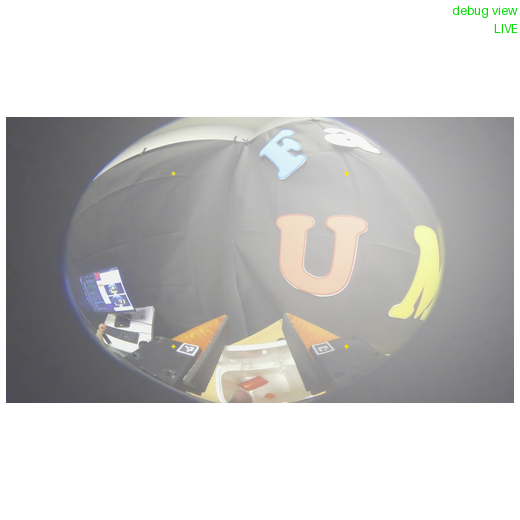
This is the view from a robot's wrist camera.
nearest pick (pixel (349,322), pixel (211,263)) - pixel (349,322)
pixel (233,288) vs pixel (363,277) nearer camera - pixel (363,277)
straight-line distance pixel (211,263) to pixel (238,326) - 537 mm
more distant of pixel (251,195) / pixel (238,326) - pixel (238,326)
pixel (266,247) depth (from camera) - 514 mm
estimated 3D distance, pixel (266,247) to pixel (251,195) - 279 mm
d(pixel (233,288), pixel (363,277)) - 619 mm
